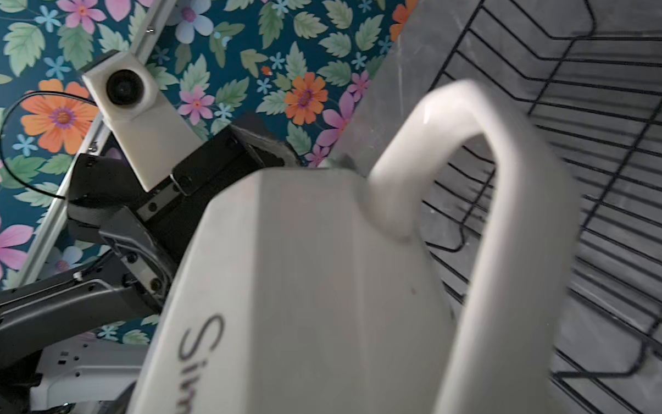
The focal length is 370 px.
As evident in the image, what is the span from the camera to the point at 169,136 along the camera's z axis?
24.3cm

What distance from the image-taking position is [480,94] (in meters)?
0.071

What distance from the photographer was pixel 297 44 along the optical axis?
2.365 ft

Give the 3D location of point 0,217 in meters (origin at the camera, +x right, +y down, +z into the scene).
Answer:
(-0.581, 0.017, 0.610)

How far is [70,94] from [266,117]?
0.349 m

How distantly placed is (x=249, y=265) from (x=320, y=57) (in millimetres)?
739

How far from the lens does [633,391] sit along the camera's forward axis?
309 mm

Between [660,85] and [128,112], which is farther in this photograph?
[660,85]

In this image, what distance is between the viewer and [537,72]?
1.528 feet

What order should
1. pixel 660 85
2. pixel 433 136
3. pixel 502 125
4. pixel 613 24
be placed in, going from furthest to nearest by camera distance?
pixel 613 24
pixel 660 85
pixel 433 136
pixel 502 125

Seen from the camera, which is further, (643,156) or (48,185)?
(48,185)

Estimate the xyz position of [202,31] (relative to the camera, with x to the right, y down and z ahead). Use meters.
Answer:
(-0.231, -0.299, 0.638)

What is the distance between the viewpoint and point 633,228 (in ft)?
1.123

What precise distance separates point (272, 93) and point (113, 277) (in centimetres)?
49.0

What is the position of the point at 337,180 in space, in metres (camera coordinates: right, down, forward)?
(0.002, -0.007, 0.101)

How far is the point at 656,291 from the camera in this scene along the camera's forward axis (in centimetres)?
31.8

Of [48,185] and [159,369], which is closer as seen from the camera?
[159,369]

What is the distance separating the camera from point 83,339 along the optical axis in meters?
0.437

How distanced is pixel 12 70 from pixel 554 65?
77.6 cm

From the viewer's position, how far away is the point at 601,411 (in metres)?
0.315

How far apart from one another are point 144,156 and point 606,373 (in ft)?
1.268

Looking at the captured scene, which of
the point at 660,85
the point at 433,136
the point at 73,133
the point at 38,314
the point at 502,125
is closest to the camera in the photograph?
the point at 502,125
